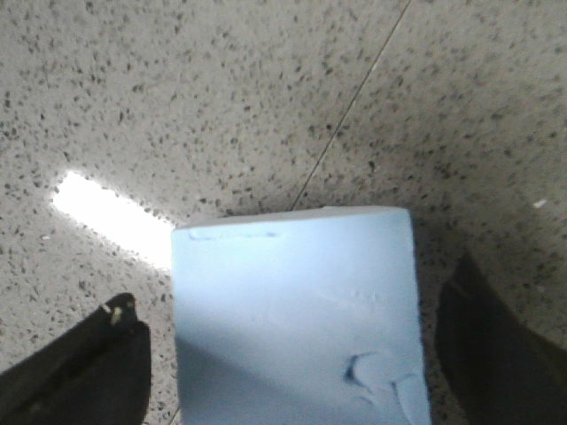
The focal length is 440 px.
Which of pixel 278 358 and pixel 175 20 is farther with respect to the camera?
pixel 175 20

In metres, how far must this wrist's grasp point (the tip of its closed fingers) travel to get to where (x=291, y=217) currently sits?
0.028

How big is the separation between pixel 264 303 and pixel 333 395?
0.092 feet

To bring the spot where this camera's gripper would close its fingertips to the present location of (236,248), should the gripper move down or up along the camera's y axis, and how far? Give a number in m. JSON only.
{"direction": "up", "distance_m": 0.020}

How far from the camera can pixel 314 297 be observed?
0.108m

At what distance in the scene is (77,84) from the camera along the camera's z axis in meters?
0.173

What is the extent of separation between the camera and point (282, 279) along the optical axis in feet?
0.356

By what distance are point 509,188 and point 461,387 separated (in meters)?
0.090

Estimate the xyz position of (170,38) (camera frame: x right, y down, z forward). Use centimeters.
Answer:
(-4.3, -6.4, 17.2)

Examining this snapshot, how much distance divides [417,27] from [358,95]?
0.034 m

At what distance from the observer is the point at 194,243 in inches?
4.31

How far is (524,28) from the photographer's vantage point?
0.165 metres

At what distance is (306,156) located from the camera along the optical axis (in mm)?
168

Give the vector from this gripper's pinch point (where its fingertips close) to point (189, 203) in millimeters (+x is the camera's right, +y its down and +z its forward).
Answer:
(-39, -32, 54)

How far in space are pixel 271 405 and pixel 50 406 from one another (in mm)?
53

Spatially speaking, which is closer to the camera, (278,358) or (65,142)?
(278,358)

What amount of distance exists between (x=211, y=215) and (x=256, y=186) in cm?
2.1

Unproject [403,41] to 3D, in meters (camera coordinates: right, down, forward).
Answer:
(0.047, -0.061, 0.167)

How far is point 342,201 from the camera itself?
0.549 feet

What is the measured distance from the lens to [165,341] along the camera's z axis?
6.72 inches

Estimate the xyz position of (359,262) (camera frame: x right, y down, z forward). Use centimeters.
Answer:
(1.9, 1.5, 10.8)

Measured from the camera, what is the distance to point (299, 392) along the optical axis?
0.355 ft

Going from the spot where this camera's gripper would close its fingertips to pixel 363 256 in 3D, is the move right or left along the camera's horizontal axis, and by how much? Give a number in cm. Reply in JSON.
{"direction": "right", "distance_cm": 1.8}

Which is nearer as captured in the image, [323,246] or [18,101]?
[323,246]

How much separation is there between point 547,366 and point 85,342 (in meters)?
0.085
